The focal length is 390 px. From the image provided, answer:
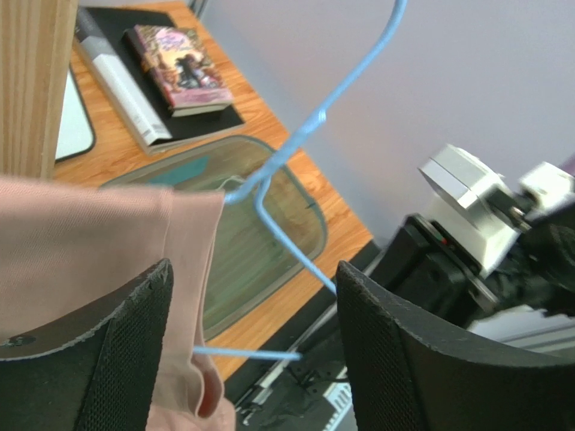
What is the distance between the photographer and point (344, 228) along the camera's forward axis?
83.0 centimetres

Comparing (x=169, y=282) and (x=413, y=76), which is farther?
(x=413, y=76)

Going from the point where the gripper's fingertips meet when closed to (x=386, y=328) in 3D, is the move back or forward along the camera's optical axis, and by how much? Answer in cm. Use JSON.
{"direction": "back", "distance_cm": 5.6}

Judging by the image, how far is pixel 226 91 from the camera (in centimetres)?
78.1

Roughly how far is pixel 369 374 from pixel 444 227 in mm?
181

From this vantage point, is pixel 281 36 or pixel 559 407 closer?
pixel 559 407

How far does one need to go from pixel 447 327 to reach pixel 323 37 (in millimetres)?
796

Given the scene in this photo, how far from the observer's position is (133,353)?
97mm

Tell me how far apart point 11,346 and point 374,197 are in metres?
0.843

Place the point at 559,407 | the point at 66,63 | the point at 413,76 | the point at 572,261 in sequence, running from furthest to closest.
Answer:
the point at 413,76 → the point at 572,261 → the point at 66,63 → the point at 559,407

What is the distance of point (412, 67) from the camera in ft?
2.329

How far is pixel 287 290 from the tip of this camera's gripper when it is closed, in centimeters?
54.3

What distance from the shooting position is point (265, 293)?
0.547 metres

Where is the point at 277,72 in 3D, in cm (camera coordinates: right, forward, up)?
(-2.4, 88.8, 32.7)

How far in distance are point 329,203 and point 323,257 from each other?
0.134 m

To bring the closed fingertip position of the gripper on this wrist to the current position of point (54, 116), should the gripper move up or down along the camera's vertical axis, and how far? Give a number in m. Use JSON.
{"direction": "up", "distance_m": 0.080}

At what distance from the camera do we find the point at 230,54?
0.947 meters

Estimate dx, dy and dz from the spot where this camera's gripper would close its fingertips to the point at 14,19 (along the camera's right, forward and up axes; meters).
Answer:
(-0.113, 0.021, 0.112)

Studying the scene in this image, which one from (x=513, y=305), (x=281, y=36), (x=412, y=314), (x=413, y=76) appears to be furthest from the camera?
(x=281, y=36)

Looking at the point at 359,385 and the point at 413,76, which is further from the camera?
the point at 413,76

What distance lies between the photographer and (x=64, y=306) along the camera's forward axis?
156 millimetres

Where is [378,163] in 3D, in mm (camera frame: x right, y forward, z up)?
(187, 830, 109)

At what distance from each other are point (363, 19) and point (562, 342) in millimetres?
692

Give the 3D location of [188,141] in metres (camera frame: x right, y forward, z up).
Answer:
(-0.182, 0.706, 0.136)

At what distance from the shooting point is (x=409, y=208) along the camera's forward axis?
0.830 m

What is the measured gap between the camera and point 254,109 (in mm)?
859

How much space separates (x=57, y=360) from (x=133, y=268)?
3.70 inches
